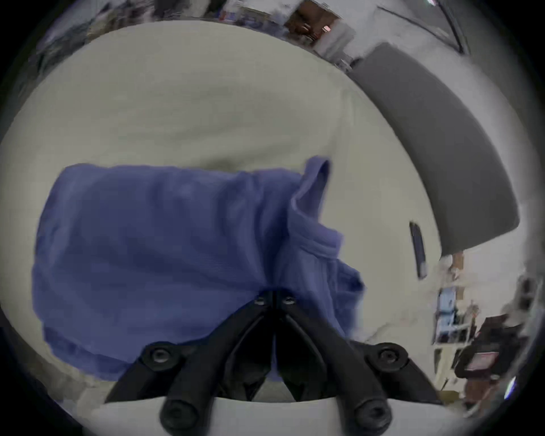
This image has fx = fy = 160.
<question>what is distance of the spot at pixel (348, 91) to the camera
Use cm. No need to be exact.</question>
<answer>approximately 54 cm</answer>
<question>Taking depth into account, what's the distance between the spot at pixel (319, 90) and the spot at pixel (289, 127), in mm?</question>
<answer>approximately 285 mm</answer>
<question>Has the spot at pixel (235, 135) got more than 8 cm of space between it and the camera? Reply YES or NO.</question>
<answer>YES</answer>
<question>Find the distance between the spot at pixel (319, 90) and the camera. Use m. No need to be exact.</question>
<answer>approximately 0.36 m</answer>
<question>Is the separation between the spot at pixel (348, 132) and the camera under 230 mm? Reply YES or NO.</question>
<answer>NO</answer>
